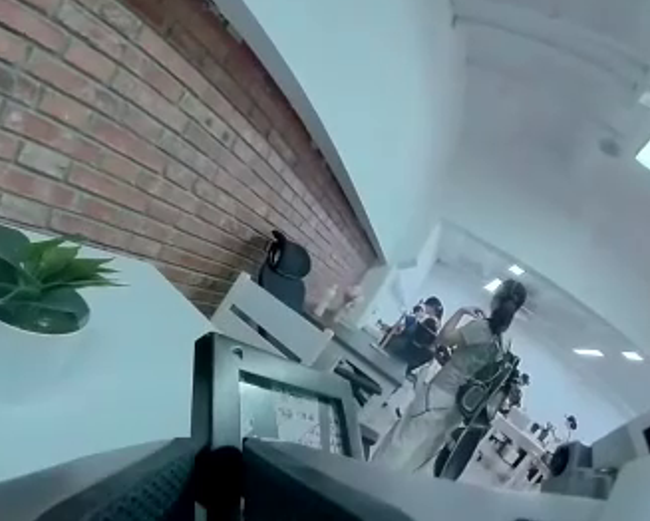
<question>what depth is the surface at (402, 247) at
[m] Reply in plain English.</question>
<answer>The depth of the surface at (402, 247) is 3.042 m.</answer>
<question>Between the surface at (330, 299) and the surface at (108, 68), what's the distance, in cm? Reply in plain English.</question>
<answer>As the crow flies, the surface at (330, 299) to the surface at (108, 68) is 159.6 cm.</answer>
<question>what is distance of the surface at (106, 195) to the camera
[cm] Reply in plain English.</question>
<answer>The camera is separated from the surface at (106, 195) by 59.1 cm.</answer>
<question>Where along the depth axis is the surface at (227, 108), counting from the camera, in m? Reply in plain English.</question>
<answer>The surface at (227, 108) is at a depth of 0.811 m.</answer>
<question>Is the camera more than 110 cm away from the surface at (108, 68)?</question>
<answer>no</answer>
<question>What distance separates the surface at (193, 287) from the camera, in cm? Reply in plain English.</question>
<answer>The z-distance from the camera to the surface at (193, 287) is 102.6 cm.</answer>
